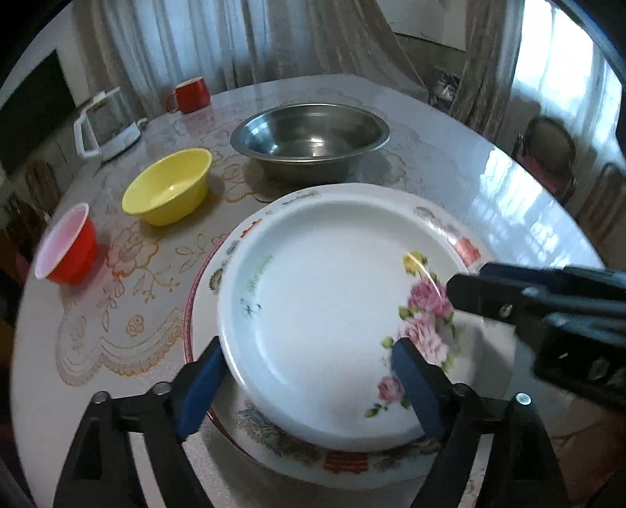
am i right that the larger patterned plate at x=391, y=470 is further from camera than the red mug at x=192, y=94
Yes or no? No
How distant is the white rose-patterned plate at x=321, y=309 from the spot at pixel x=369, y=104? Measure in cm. I'd say 48.2 centimeters.
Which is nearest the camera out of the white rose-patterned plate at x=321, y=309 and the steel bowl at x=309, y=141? The white rose-patterned plate is closest.
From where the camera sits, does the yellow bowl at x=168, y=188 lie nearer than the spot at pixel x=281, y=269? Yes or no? No
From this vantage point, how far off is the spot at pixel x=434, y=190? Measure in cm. I'd say 24.0 centimeters.
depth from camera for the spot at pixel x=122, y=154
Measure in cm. It's 38.8 centimeters away.
